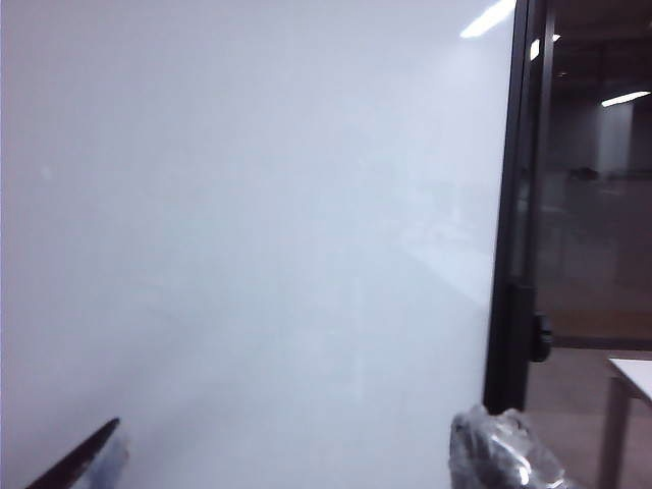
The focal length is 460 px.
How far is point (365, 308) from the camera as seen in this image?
0.454 m

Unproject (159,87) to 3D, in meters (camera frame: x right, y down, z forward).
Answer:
(-0.157, -0.142, 0.423)

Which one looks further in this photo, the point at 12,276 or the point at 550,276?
the point at 550,276

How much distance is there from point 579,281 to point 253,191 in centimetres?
292.8

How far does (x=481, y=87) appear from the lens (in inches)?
16.46

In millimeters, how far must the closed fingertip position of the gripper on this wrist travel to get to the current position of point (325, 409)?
398

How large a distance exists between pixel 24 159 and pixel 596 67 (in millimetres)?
3007

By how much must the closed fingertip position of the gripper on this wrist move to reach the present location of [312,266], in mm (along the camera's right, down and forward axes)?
(-10, -15, 352)

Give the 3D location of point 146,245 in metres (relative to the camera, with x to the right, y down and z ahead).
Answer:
(-0.177, 0.002, 0.443)

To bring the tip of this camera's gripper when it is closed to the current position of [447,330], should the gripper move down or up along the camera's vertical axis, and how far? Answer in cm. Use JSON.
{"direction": "down", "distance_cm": 4.9}

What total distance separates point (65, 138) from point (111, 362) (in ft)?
0.719

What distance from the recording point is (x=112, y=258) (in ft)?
1.457

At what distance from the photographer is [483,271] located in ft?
1.464

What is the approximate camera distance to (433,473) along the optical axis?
484 mm

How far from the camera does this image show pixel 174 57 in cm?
41.9

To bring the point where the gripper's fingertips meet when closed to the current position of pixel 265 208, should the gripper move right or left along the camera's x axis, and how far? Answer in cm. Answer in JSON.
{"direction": "left", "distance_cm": 5.4}

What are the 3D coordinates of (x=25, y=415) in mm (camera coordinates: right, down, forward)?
(-310, 175, 470)

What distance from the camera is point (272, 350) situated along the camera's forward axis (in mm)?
461

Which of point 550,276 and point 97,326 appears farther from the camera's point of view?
point 550,276

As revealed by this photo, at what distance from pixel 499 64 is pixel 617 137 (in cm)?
277.8

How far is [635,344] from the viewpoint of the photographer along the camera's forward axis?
9.405ft

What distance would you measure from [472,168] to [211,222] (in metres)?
0.250

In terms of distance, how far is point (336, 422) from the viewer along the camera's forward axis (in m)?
0.474

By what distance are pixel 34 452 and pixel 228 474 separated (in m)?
0.202

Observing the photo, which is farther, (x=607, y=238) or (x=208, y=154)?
(x=607, y=238)
